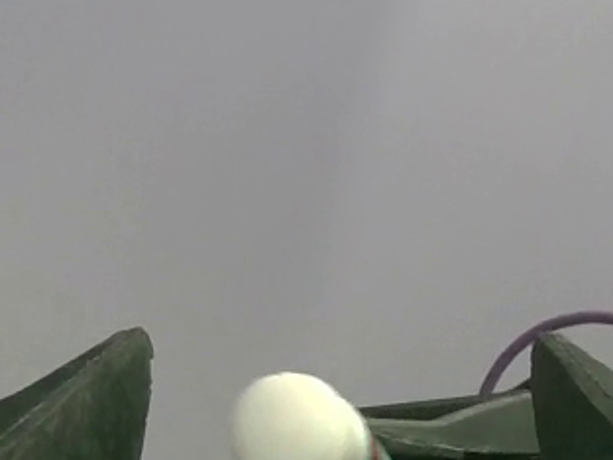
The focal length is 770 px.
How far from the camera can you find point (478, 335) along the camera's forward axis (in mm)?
799

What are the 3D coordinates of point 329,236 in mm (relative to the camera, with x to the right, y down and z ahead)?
(25, 7, 818)

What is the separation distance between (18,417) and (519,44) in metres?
0.752

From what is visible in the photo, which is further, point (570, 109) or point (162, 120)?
point (162, 120)

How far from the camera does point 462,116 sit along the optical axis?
2.589 feet

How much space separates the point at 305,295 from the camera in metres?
0.825

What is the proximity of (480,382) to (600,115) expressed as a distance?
304 millimetres

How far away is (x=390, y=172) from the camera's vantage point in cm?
80.4

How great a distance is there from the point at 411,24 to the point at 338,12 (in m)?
0.076

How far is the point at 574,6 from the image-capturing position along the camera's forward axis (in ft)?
2.507

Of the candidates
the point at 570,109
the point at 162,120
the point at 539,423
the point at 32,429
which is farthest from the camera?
the point at 162,120

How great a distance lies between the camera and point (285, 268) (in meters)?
0.827

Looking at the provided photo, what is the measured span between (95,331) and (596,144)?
0.577 metres

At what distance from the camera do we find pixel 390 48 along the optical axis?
79.7 centimetres

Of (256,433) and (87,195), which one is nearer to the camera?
(256,433)

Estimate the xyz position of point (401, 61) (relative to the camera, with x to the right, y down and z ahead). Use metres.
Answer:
(0.100, -0.173, 0.796)

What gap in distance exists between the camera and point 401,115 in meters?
0.799

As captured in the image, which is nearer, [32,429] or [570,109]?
[32,429]

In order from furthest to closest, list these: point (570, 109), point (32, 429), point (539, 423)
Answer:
point (570, 109)
point (539, 423)
point (32, 429)

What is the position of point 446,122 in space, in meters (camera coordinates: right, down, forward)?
(0.147, -0.111, 0.792)

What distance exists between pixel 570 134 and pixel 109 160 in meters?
0.488

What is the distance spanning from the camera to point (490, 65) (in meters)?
0.782

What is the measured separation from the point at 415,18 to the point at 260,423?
0.731m
